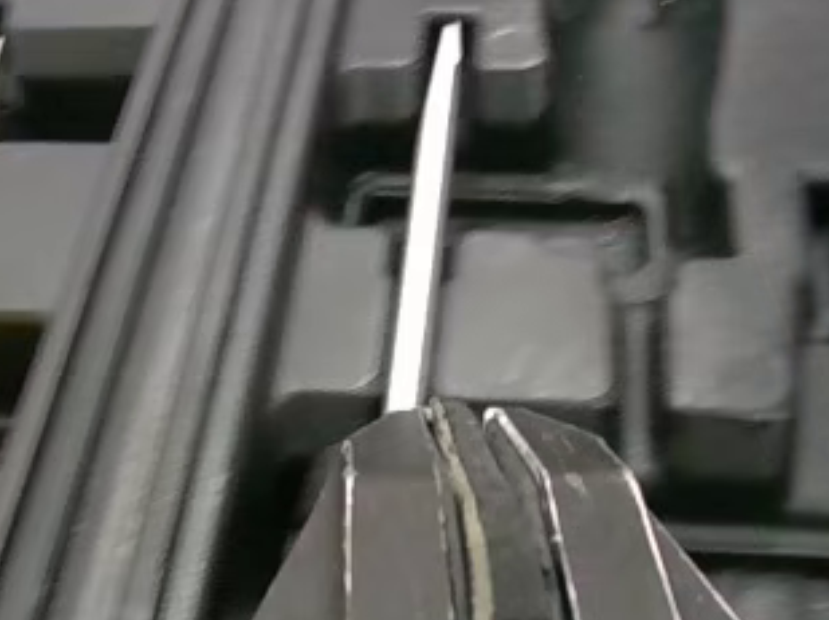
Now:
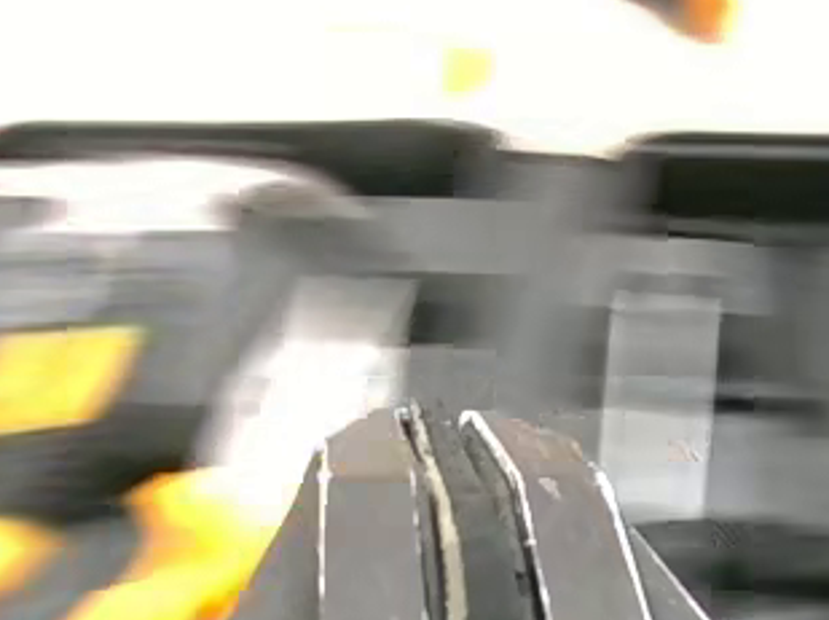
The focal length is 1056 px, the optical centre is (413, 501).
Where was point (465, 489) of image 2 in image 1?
moved
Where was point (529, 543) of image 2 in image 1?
moved
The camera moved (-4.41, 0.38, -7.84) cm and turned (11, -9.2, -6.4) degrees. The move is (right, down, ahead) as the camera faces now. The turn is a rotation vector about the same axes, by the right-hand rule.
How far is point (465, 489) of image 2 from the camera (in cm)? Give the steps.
Same point in image 1: it moved, so can't triangulate
Estimated depth ≈ 7.5 cm
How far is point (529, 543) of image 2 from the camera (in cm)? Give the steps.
Same point in image 1: it moved, so can't triangulate
Estimated depth ≈ 7.1 cm
